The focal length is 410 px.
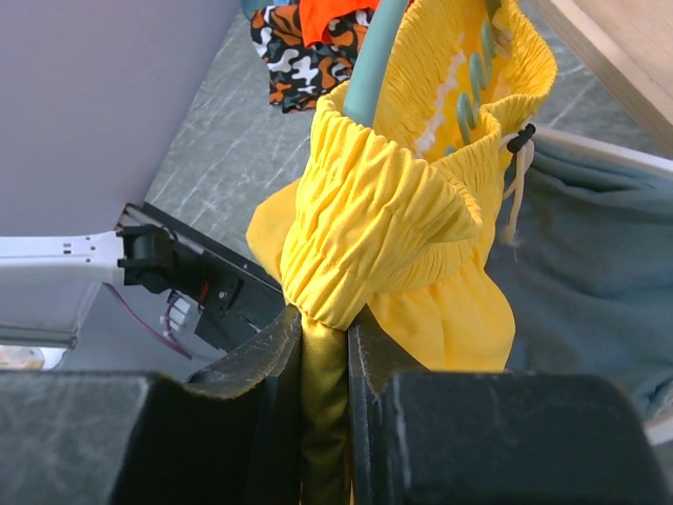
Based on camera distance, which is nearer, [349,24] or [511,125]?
[511,125]

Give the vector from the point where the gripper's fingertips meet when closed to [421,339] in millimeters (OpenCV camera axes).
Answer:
(36, 17, 15)

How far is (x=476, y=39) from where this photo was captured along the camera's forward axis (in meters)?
0.27

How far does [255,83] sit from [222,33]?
0.22 m

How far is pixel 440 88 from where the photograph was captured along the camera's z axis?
23.5cm

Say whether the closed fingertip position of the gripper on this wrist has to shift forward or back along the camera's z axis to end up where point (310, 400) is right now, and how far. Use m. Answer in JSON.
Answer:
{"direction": "back", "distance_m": 0.042}

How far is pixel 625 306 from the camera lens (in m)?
0.36

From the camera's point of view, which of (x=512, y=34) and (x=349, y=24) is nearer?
(x=512, y=34)

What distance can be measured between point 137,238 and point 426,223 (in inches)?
22.39

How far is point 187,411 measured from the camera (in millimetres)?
42

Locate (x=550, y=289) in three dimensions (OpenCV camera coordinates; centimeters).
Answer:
(20.0, 3.8, 39.8)

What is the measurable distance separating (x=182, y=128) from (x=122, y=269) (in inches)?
15.99

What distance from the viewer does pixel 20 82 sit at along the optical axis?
0.66 m

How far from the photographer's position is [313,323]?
11.2 centimetres

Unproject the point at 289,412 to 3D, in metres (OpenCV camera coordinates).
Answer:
(-0.012, 0.034, 0.087)

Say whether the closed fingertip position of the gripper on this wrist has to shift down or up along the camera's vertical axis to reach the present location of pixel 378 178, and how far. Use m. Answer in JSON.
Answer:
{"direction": "up", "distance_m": 0.037}

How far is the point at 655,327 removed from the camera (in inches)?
13.63

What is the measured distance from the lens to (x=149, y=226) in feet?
1.98

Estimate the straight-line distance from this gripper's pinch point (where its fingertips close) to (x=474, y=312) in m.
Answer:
0.08

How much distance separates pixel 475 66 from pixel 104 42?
2.446ft

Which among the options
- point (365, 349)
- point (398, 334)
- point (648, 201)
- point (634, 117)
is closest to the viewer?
point (365, 349)

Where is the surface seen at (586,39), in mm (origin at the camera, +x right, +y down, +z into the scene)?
(264, -231, 447)

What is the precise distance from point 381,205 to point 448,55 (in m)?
0.17

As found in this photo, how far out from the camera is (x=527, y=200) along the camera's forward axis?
0.43 metres

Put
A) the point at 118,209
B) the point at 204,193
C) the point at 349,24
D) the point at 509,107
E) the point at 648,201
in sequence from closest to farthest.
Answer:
the point at 509,107 → the point at 648,201 → the point at 349,24 → the point at 204,193 → the point at 118,209

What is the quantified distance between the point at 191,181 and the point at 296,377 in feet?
2.52

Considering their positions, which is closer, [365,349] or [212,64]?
[365,349]
